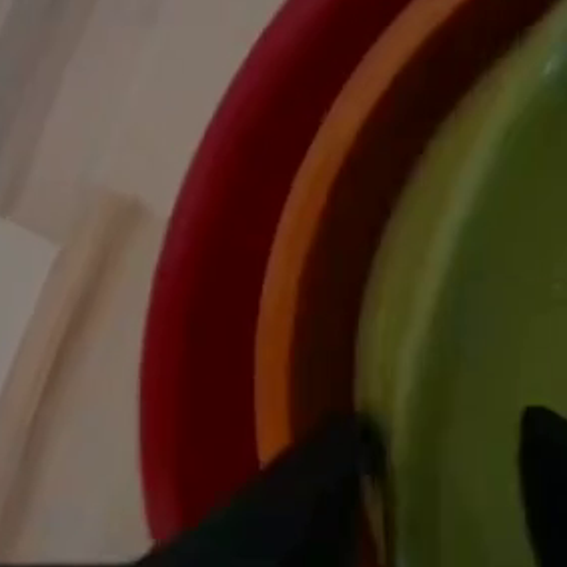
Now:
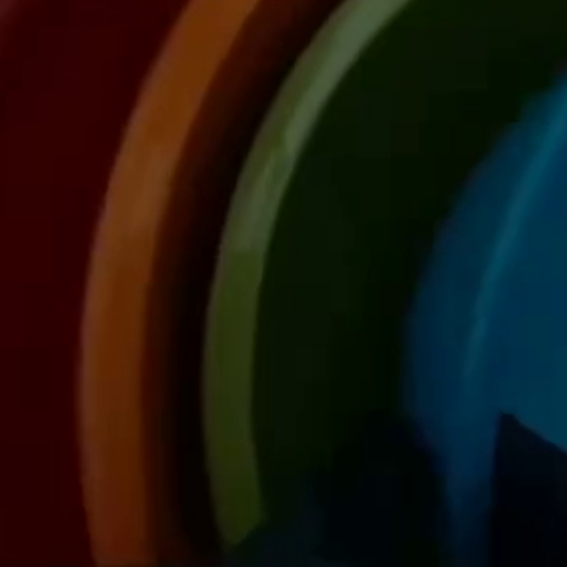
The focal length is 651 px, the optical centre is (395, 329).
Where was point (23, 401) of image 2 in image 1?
[254, 187]
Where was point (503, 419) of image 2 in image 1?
on the gripper
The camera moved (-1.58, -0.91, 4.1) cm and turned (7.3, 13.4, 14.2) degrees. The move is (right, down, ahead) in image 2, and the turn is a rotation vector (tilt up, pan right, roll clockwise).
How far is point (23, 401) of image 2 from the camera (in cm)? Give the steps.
In image 1: (254, 187)
Lens distortion: small
With the camera's turn undone = (254, 187) rotated by (-7.3, -13.4, -14.2) degrees = (65, 324)
Shift in y = 324 - 401 = -77 px
Pixels from centre = 324 - 329 = -5 px
Depth = (focal length * move down - pixels from centre * move ahead) / shift = (651 * (-0.91) - (-5) * 4.1) / (-77) = (-592.41 - (-20.5)) / (-77) = -571.91 / (-77) = 7.4 cm
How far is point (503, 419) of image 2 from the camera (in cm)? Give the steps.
In image 1: it moves with the camera, so can't triangulate
Estimated depth ~ 10.2 cm
